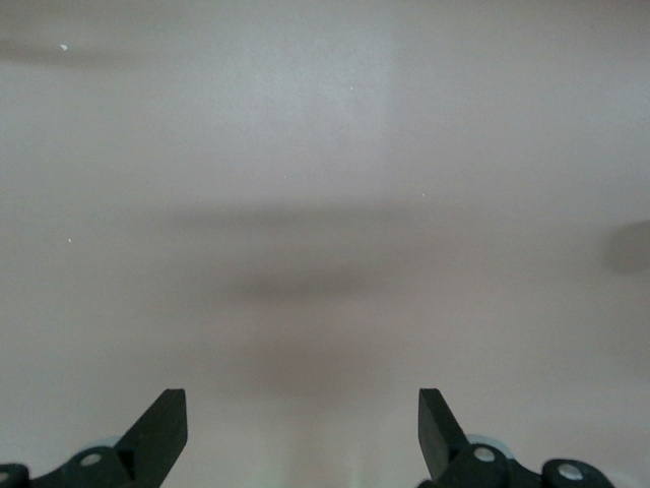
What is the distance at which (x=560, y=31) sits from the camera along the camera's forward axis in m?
0.50

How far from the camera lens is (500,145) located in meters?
0.54

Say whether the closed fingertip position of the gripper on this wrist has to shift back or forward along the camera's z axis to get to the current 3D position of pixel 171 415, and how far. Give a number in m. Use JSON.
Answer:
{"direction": "back", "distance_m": 0.026}

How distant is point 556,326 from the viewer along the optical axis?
0.63 metres

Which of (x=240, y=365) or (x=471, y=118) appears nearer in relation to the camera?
(x=471, y=118)

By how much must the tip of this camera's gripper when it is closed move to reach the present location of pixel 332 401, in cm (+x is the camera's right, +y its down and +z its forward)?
(1.8, 18.9, 48.2)

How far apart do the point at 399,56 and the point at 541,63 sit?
0.19m

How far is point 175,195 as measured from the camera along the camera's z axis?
533 mm

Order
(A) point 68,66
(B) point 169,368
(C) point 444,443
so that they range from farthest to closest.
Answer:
(B) point 169,368, (A) point 68,66, (C) point 444,443

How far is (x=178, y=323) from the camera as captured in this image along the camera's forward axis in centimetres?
58.9

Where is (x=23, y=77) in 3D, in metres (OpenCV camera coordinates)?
(-0.372, -0.209, 0.478)

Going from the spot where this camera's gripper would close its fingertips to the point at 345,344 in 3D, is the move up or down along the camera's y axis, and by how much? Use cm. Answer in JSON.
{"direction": "down", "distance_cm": 8.7}

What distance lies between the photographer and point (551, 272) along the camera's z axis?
602mm

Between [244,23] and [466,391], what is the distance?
2.102 ft

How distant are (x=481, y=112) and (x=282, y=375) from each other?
1.593 ft

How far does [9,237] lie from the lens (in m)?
0.54

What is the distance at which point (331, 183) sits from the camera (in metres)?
0.54

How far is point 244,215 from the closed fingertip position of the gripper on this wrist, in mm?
411

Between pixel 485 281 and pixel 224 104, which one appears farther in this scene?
pixel 485 281

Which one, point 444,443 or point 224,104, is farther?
point 224,104

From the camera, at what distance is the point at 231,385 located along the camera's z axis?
62.6 centimetres

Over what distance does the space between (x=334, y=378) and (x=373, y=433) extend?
0.13 metres

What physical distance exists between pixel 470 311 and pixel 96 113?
59.4 cm

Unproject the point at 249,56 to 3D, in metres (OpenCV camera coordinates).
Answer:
(-0.098, -0.239, 0.487)

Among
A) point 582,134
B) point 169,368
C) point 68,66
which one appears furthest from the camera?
point 169,368

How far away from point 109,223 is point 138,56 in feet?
0.72

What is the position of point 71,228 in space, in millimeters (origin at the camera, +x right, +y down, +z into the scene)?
(-353, -28, 536)
